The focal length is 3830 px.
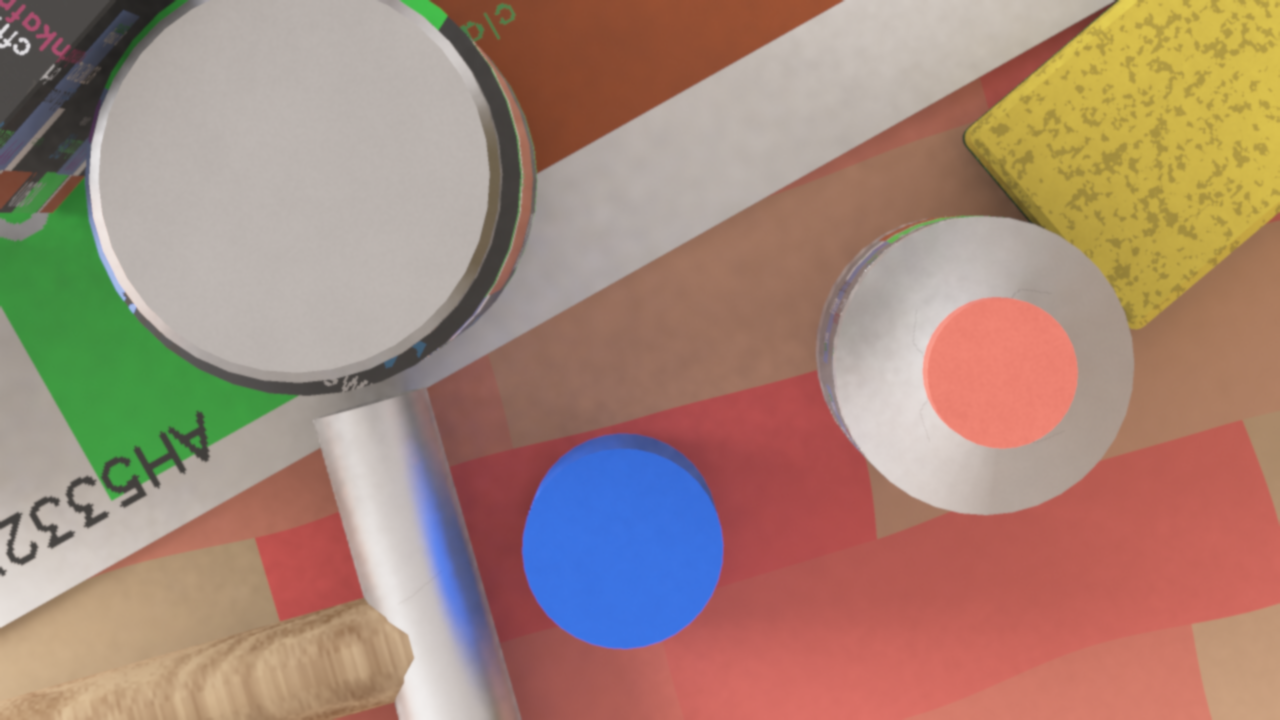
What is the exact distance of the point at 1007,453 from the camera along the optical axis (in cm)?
78.4

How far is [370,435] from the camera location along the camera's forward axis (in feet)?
2.831

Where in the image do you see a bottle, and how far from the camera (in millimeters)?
(976, 361), 764 millimeters

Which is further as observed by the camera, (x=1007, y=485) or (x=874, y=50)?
(x=874, y=50)

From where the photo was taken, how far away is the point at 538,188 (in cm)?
88.7

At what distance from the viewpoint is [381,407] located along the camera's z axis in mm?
863

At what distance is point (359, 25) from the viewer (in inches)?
28.99

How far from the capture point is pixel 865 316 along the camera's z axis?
0.797m

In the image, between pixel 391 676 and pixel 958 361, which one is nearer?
pixel 958 361

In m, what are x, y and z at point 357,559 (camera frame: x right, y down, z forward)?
(-0.064, 0.045, 0.871)

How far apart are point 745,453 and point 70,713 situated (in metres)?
0.166

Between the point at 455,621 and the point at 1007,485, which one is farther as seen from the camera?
the point at 455,621

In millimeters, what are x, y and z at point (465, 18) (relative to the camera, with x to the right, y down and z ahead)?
(-40, -79, 886)

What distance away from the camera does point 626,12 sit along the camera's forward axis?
34.87 inches

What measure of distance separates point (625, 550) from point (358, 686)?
0.252ft

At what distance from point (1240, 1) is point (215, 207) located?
0.255 metres

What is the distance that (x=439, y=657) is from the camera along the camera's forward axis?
2.837 feet
